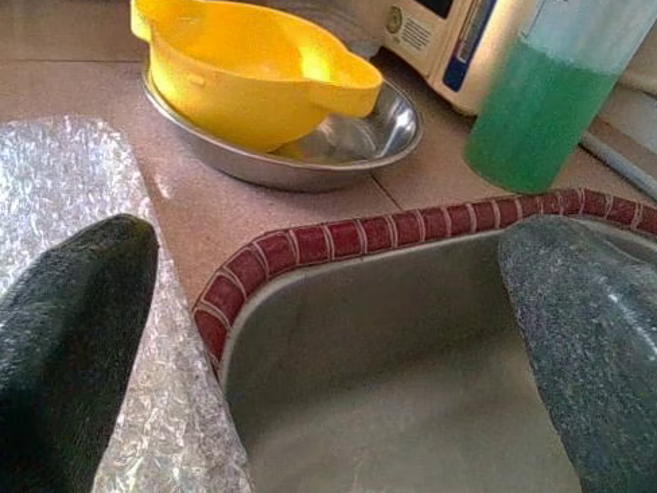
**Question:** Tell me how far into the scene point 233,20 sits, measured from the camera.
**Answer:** Looks like 31.0cm.

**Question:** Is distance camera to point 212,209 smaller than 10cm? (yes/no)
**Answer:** No.

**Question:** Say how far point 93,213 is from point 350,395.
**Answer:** ~20.2cm

